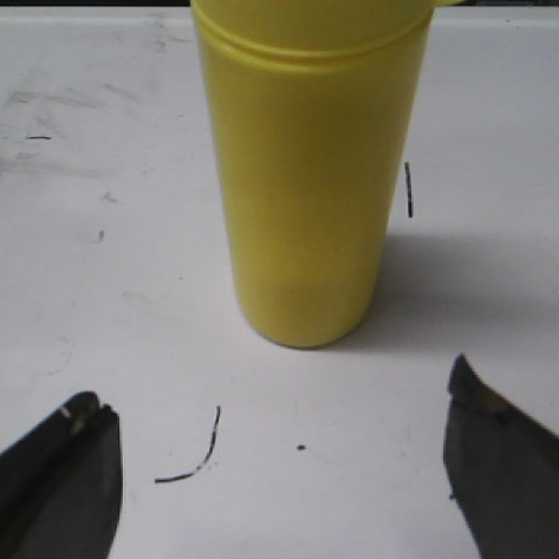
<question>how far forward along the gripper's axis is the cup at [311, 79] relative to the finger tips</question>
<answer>Roughly 4.6 centimeters ahead of the tips.</answer>
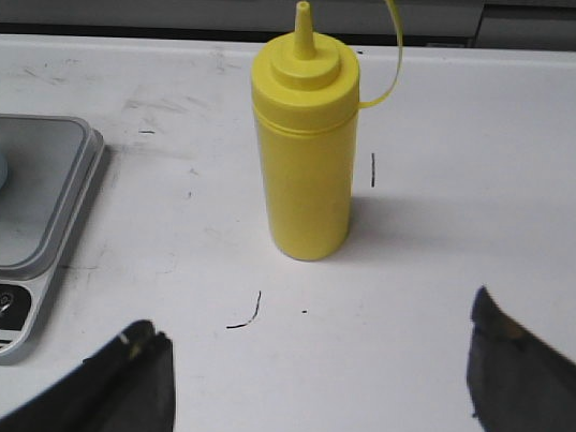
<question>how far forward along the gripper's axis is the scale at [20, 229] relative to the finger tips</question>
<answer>Roughly 25.5 centimeters ahead of the tips.</answer>
